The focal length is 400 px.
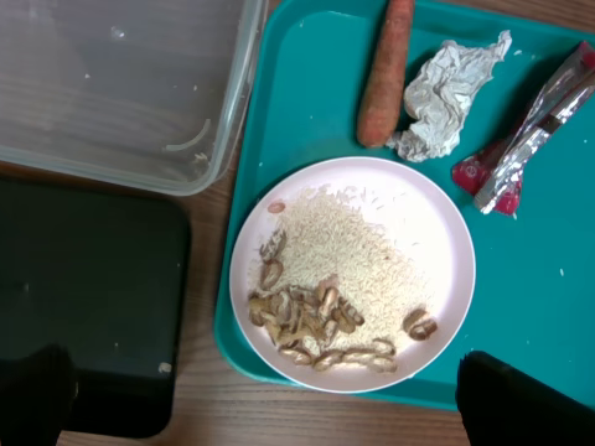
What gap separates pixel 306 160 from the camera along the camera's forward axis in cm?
30.8

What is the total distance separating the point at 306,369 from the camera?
32.6 cm

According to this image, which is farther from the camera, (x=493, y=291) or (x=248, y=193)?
(x=493, y=291)

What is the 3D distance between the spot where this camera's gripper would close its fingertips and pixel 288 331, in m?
0.227

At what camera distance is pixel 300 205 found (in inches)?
12.13

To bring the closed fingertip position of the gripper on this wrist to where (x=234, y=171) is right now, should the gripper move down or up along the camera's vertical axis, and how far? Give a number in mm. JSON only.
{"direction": "up", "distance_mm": 73}

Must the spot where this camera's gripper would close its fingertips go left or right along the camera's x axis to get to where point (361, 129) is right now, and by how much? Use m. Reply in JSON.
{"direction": "right", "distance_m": 0.053}

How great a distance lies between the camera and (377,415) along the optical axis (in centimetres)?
35.7

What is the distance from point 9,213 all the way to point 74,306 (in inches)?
3.45

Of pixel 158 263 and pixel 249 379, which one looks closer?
pixel 158 263

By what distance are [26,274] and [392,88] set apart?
0.308 meters

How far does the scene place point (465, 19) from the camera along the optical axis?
292 mm

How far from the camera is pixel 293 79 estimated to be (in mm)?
297

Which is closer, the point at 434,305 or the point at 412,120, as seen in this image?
the point at 412,120

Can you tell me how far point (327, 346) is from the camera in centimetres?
32.5

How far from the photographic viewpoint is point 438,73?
0.905 ft

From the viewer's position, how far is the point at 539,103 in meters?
0.293

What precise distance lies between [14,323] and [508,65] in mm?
435

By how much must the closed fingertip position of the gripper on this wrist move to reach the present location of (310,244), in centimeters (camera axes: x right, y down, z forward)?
(1.7, -1.7, 21.7)

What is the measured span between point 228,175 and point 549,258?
269 mm

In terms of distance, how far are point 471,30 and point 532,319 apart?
0.776ft

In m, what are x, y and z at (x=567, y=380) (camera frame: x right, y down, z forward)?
(0.233, 0.137, 0.364)

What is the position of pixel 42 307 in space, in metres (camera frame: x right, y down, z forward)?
(-0.204, 0.068, 0.306)

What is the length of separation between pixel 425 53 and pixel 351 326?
8.41 inches

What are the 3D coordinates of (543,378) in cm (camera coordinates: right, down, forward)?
(21.2, 13.5, 36.1)
